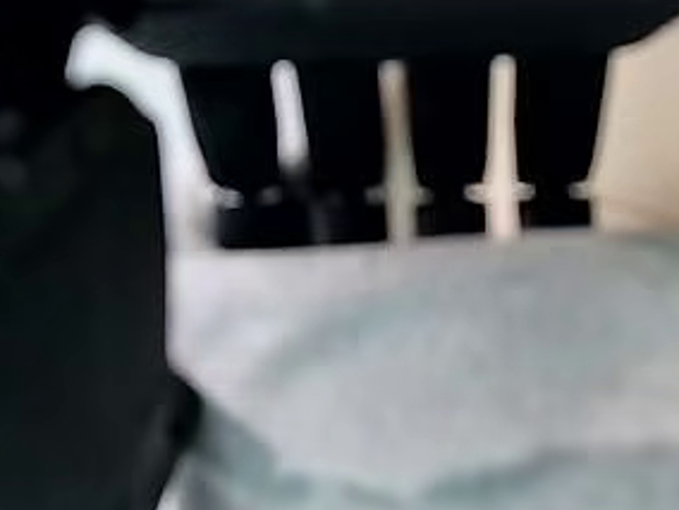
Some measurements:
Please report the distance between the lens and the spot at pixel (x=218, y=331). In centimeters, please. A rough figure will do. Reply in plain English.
The spot at pixel (x=218, y=331) is at a depth of 13 cm.

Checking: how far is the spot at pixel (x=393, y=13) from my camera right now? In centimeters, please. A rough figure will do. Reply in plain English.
Relative to the camera, the spot at pixel (x=393, y=13) sits at a depth of 7 cm.

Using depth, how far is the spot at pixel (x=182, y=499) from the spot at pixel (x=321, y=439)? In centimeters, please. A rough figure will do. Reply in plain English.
The estimated distance from the spot at pixel (x=321, y=439) to the spot at pixel (x=182, y=499) is 2 cm.

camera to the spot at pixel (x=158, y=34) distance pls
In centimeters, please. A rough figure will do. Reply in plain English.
In this image, the depth of the spot at pixel (x=158, y=34) is roughly 8 cm.

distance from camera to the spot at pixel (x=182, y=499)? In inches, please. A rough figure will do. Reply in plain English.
The distance from the camera to the spot at pixel (x=182, y=499) is 5 in.

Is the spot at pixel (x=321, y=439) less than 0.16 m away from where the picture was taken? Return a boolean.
True

